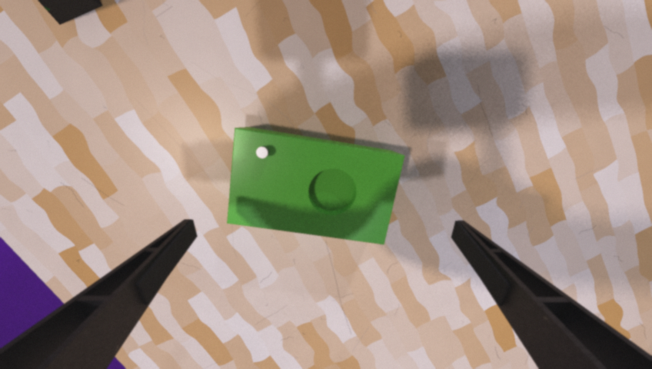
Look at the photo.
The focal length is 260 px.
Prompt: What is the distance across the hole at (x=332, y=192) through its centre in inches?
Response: About 1 inch.

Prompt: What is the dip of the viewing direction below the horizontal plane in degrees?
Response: About 76 deg.

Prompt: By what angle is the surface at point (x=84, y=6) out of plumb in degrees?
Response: About 0 deg.

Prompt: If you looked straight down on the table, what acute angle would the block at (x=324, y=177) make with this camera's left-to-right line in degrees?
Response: About 9 deg.

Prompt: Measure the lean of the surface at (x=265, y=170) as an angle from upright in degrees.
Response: About 90 deg.

